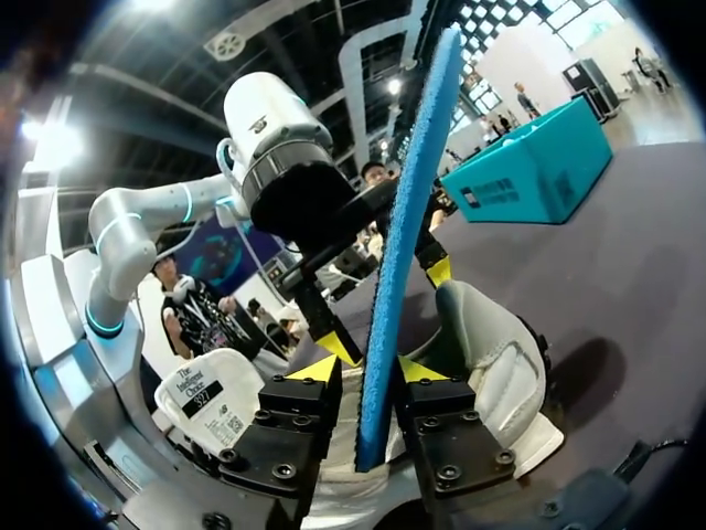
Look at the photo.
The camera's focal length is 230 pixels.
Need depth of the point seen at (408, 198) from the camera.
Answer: 7.1 centimetres
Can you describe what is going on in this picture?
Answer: A gripper holds a thin, flat blue piece upright above a light-coloured shoe, and a white robot arm with its own black gripper reaches in from the other side. A teal box sits on a grey table to the right. People stand in the background of a large indoor hall.
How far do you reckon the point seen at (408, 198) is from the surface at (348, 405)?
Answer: 12.9 centimetres
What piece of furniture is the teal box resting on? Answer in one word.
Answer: Table
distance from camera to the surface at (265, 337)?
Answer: 281.9 centimetres
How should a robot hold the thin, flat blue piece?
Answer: Pinch it gently by its flat sides
